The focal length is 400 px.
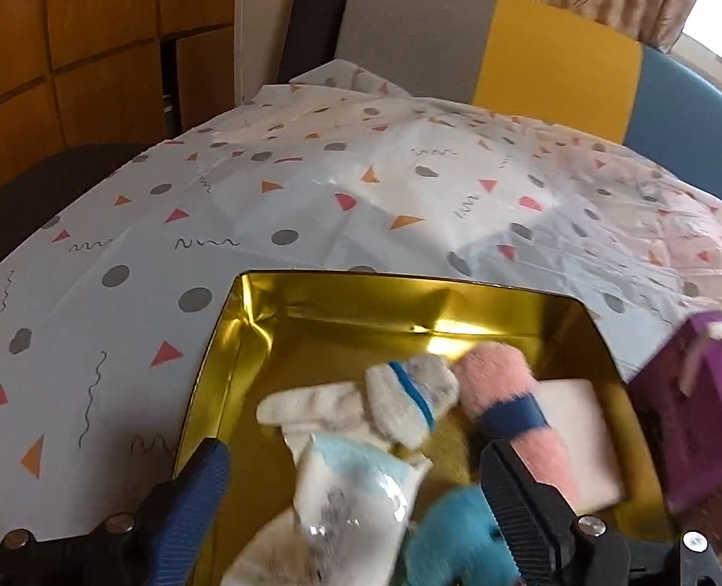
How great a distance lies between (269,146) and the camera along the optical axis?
22.26 inches

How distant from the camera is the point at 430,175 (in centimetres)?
49.4

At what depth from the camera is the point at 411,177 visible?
0.484m

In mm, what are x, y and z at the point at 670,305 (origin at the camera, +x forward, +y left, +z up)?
(404, -405, -4)

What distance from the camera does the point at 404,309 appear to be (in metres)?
0.313

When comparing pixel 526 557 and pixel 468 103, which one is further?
pixel 468 103

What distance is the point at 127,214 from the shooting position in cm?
43.2

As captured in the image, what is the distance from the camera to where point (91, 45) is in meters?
0.668

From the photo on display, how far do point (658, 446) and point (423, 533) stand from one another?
0.173 meters

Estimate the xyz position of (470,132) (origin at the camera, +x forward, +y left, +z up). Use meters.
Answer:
(0.609, -0.183, 0.272)

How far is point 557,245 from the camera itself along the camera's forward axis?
1.531ft

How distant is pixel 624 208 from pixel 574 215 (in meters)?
0.175

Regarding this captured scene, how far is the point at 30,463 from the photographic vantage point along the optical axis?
192 mm

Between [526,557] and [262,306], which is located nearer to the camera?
[526,557]

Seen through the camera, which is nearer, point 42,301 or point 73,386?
point 73,386

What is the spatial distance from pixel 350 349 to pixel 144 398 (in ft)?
0.529

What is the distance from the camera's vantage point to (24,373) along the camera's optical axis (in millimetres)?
246

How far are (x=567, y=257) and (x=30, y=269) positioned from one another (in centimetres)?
65.1

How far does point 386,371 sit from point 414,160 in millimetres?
374

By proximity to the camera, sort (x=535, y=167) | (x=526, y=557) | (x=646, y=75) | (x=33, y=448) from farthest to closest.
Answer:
1. (x=646, y=75)
2. (x=535, y=167)
3. (x=33, y=448)
4. (x=526, y=557)

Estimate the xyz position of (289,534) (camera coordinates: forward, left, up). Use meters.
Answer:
(0.166, 0.035, -0.118)

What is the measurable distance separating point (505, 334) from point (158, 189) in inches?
18.16

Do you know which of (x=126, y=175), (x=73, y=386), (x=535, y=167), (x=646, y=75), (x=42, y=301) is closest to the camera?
(x=73, y=386)
